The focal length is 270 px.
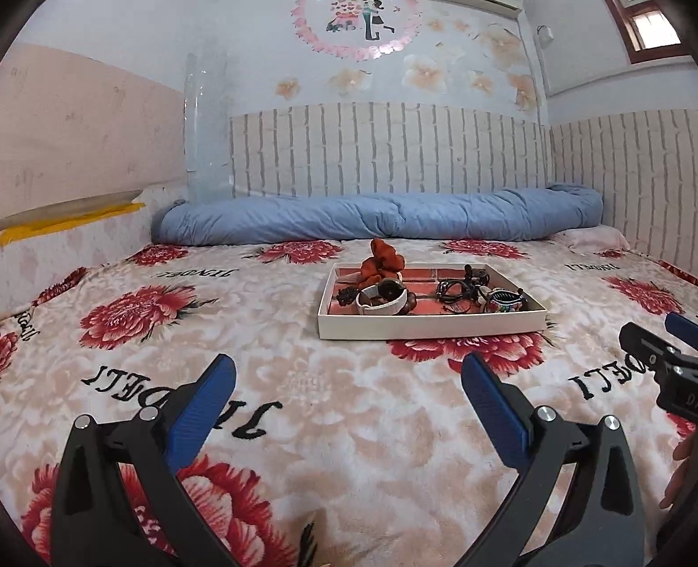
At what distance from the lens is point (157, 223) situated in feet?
3.039

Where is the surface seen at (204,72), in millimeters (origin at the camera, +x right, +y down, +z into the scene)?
(-798, -1167, 1023)

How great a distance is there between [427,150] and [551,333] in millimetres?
1169

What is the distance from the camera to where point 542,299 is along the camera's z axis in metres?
0.425

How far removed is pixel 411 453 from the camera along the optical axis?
0.591ft

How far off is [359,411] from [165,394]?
0.668 feet

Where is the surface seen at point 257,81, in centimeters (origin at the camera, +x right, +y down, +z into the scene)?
(-47.7, -105.8, 109.3)

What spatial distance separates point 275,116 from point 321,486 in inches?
57.47

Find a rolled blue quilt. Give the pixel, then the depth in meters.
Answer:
(381,215), 0.921 meters

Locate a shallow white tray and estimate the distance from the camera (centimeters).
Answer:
[429, 327], 33.3 centimeters

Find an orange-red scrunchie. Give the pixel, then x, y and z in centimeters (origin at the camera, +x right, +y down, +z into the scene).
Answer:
(383,261), at (5.7, -3.5, 44.4)

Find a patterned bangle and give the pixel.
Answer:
[507, 303]

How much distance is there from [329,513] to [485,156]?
5.091 ft

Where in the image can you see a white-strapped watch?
(381, 298)

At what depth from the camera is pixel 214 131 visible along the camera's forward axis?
3.839 ft

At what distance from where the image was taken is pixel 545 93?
1.035 meters

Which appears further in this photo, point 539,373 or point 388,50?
point 388,50

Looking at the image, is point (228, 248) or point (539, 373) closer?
point (539, 373)

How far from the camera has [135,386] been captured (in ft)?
0.740

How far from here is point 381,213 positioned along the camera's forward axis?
36.33 inches

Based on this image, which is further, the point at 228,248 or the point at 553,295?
the point at 228,248

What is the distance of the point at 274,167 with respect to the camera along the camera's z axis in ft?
4.147
